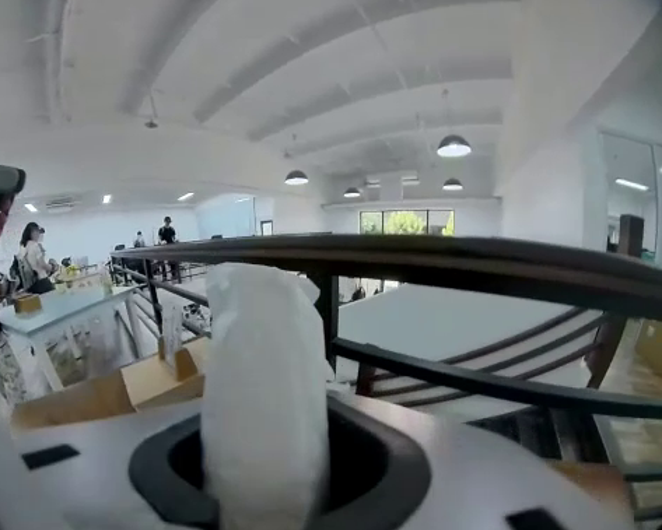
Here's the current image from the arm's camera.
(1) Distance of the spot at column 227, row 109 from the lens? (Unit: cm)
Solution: 317.2
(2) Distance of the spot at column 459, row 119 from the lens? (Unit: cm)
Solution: 371.2
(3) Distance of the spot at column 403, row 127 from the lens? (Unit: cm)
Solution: 414.7
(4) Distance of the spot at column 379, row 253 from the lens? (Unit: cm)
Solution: 34.1
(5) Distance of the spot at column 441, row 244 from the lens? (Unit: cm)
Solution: 29.9
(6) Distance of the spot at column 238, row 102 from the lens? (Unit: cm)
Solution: 305.7
